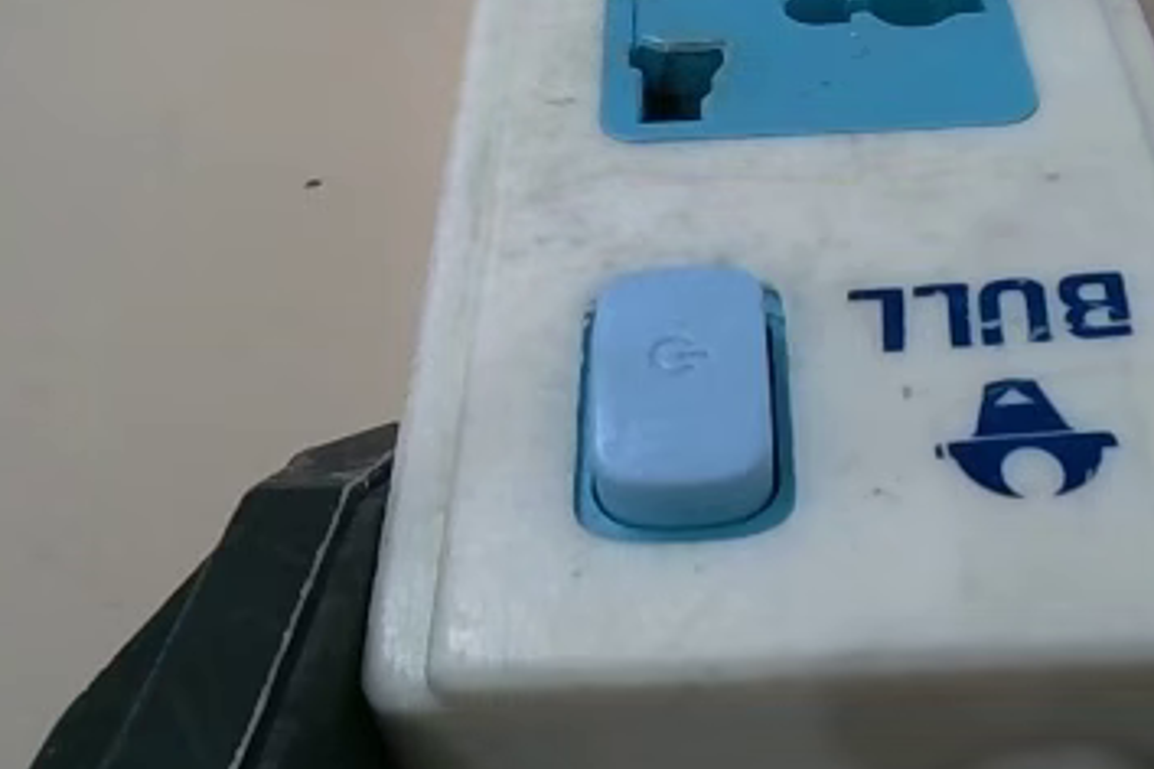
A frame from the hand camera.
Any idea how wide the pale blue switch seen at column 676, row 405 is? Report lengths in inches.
I'd put it at 0.4 inches.
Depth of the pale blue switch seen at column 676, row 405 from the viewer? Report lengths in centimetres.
Roughly 7.2 centimetres.
